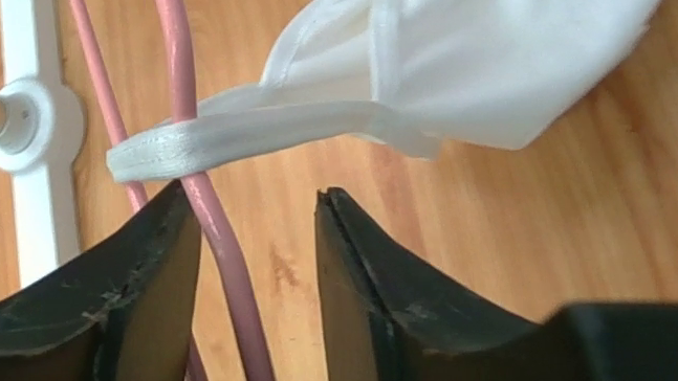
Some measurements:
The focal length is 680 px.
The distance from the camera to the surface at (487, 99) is 9.0 inches.
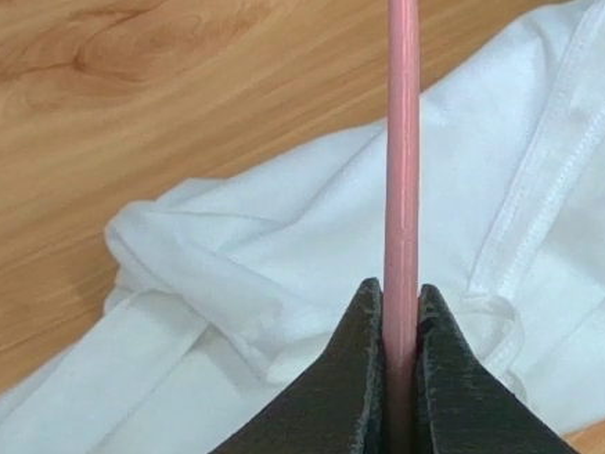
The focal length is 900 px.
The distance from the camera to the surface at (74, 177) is 15.0 inches.
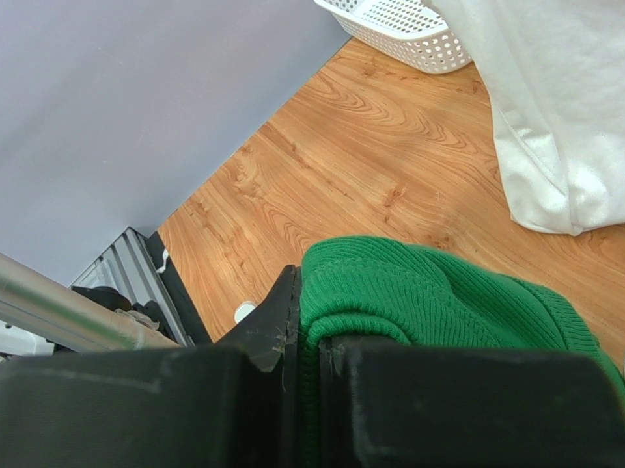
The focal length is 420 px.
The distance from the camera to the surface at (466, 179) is 18.2 inches.
